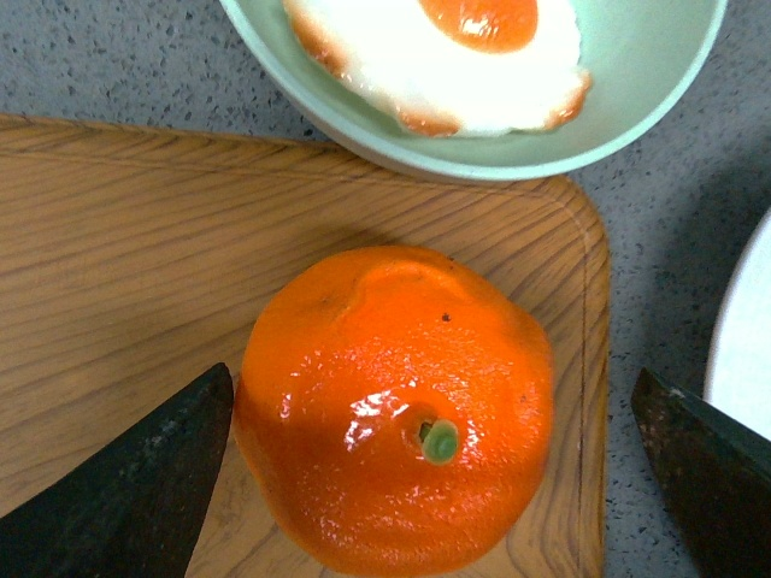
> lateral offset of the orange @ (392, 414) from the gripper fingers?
0.4 in left
